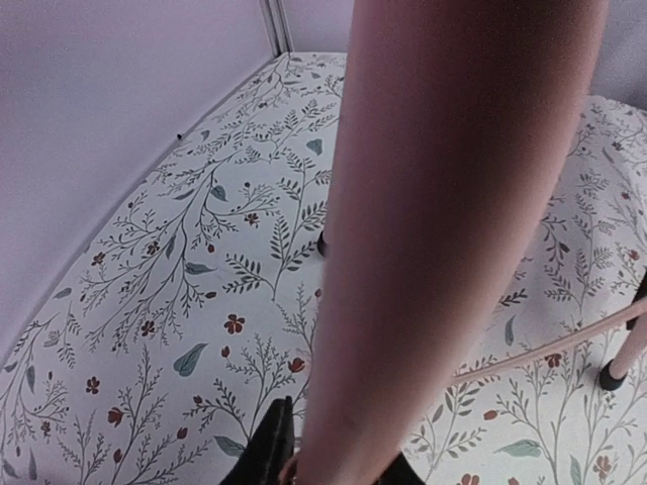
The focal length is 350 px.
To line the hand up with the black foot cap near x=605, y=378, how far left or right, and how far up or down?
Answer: Right: 7.7 in; down: 2.9 in.
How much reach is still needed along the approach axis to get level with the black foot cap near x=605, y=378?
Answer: 1.9 in.
